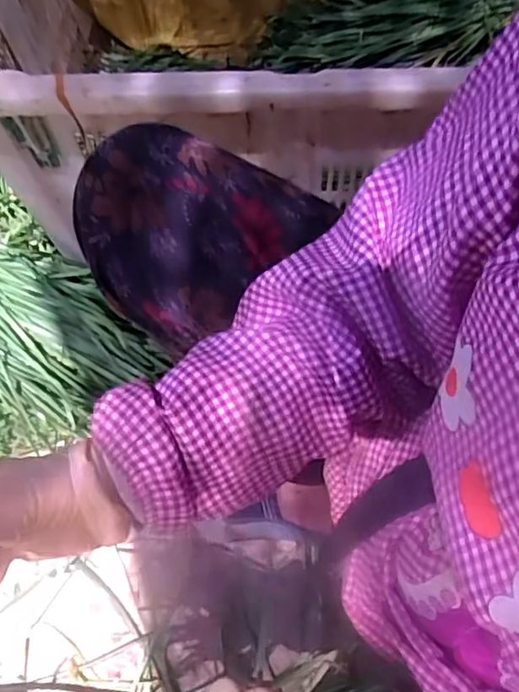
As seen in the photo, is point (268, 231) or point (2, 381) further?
point (2, 381)

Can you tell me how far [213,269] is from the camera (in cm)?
39.7

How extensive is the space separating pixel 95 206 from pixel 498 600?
1.091 feet

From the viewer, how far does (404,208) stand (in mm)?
332

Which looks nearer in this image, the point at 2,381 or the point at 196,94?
the point at 196,94

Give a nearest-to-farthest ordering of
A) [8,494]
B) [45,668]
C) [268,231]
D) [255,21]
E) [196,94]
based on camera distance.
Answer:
[8,494]
[268,231]
[196,94]
[45,668]
[255,21]

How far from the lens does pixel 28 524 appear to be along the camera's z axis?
292mm

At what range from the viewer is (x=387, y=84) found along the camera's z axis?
45.1cm

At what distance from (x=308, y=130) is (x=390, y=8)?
44.5 cm

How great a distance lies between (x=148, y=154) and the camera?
0.398 meters

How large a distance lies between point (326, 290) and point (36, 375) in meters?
0.461

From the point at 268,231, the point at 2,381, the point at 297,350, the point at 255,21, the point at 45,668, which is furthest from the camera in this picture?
the point at 255,21

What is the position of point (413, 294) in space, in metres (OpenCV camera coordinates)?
(0.083, -0.028, 0.311)

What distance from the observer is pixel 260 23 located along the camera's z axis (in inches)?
34.79

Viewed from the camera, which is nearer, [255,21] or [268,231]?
[268,231]

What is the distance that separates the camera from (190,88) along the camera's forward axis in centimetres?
45.7

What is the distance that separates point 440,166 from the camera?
30.6 centimetres

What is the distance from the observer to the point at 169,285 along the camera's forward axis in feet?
1.303

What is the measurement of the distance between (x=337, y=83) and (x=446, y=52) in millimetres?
422

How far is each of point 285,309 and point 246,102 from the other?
19.3cm

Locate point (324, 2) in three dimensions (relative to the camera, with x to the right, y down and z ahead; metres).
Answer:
(0.096, -0.505, 0.862)

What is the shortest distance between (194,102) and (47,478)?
0.317 metres

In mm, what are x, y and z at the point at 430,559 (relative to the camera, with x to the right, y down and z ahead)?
(92, 114, 305)
